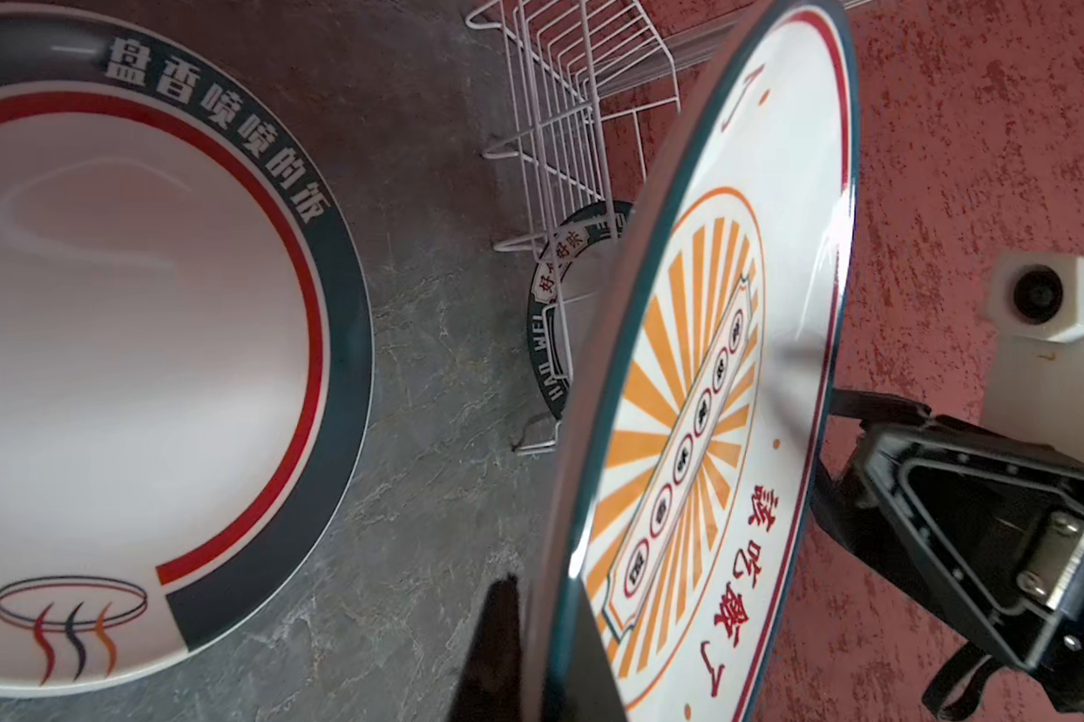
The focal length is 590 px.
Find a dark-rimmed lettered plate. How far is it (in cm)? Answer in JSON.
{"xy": [36, 345], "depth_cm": 19.0}
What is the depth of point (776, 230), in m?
0.18
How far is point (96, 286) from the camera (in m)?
0.21
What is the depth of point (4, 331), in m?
0.18
